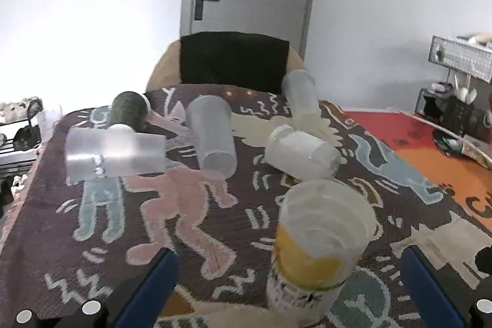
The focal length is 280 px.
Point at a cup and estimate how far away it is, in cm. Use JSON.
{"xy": [209, 113], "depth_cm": 43.7}
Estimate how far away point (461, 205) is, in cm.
43.9
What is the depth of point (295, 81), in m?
0.644
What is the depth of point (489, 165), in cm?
59.6
